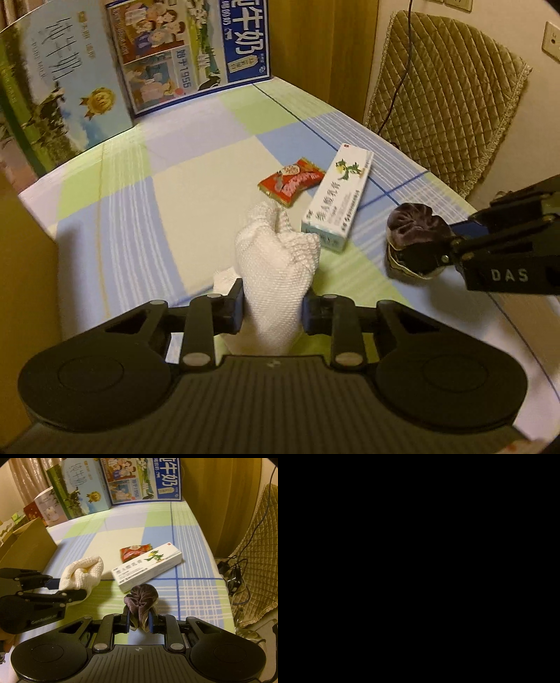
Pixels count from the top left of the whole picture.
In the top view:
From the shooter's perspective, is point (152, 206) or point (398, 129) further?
point (398, 129)

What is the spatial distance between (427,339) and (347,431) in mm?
40

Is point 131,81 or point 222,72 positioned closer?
point 131,81

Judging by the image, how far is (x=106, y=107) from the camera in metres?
0.33

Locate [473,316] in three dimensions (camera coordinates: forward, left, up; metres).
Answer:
(0.168, -0.176, -0.084)

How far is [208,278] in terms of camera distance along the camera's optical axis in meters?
0.21

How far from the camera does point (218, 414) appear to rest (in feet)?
0.14

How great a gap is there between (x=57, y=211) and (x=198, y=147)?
0.22 metres

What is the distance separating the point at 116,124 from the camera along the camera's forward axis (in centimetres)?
35.7

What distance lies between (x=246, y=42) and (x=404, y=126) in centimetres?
52.4

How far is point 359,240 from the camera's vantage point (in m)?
0.23

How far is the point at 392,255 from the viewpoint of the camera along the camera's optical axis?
0.19 metres

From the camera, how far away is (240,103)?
40.7cm

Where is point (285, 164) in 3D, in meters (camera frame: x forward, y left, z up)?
(0.299, -0.014, 0.066)

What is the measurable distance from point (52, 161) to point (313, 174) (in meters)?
0.42

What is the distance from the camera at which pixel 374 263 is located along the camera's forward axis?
8.37 inches

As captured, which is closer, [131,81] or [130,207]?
[130,207]
